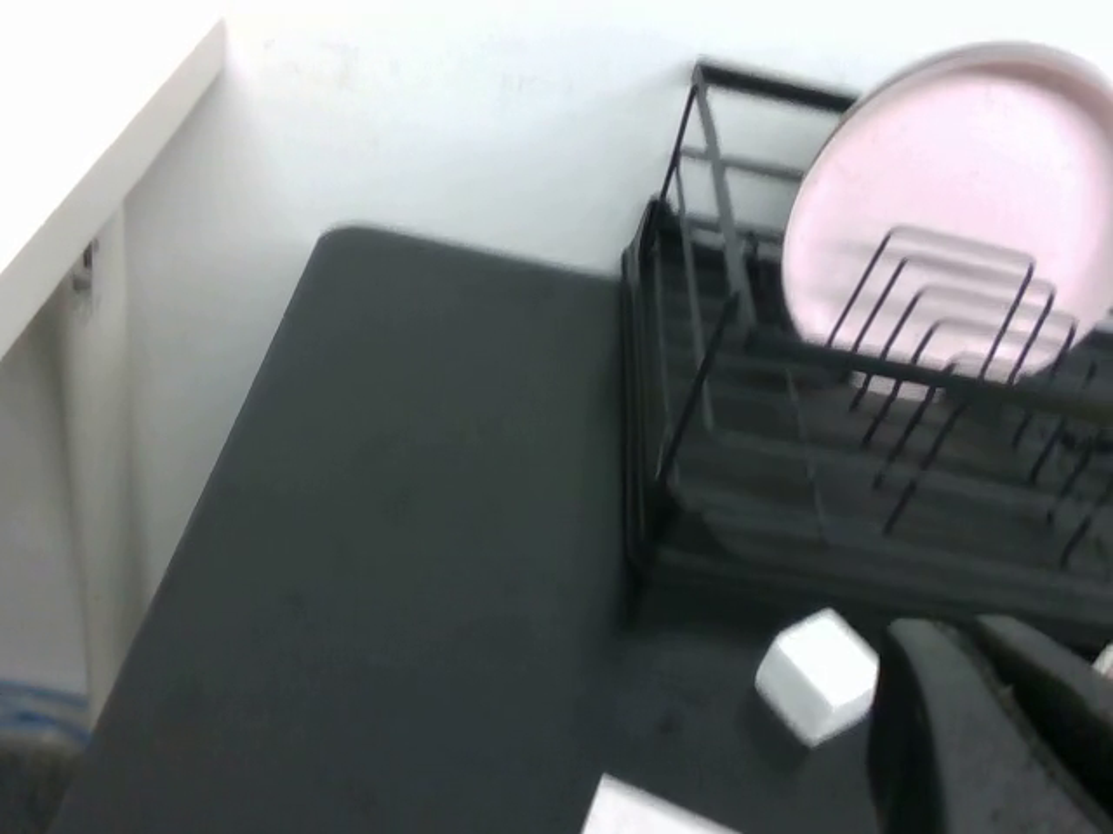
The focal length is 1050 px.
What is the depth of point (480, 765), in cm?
39.2
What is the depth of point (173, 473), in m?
0.86
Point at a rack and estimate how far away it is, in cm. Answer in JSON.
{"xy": [786, 468], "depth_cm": 55.0}
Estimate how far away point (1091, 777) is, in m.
0.09
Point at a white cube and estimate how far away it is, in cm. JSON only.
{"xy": [818, 673], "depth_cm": 42.3}
